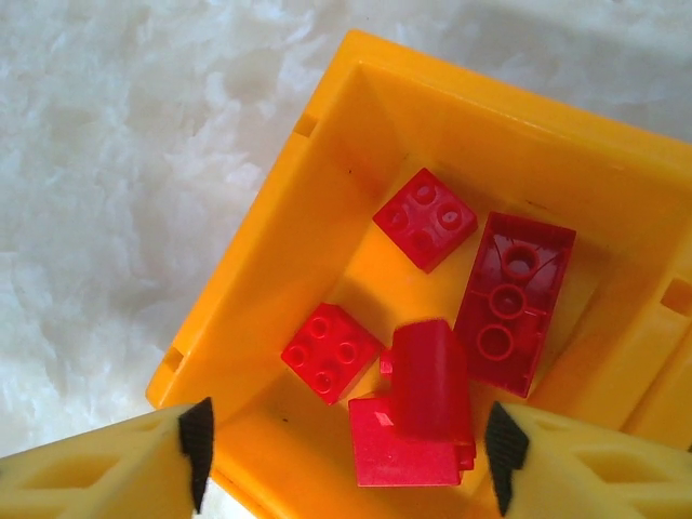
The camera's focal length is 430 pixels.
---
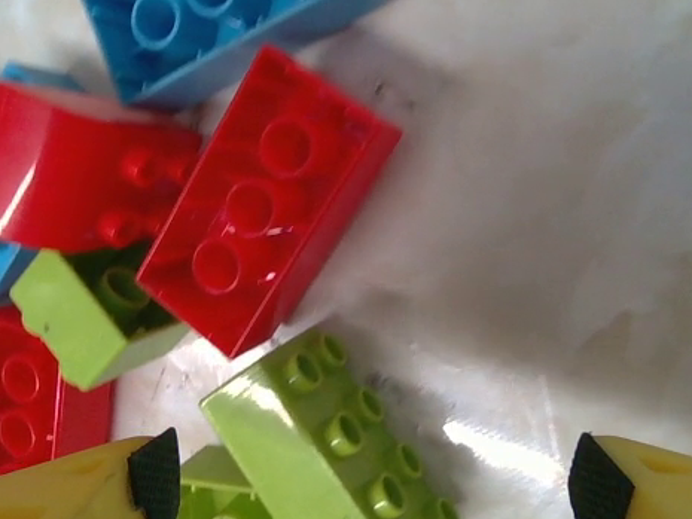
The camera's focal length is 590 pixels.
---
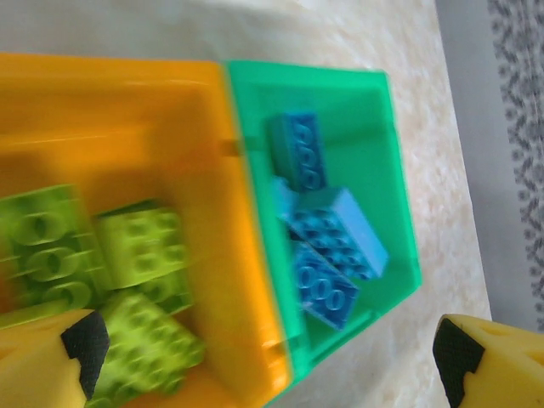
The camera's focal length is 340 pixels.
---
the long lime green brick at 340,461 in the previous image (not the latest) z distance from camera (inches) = 5
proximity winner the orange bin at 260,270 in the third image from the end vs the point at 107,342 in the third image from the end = orange bin at 260,270 in the third image from the end
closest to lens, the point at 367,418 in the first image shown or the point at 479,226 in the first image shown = point at 367,418 in the first image shown
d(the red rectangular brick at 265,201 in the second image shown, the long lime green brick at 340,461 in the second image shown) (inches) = 2
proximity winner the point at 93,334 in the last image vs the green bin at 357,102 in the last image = point at 93,334 in the last image
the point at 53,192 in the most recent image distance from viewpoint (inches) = 6
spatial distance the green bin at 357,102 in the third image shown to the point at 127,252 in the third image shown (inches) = 6
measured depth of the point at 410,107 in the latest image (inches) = 15
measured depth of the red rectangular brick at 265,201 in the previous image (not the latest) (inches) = 5
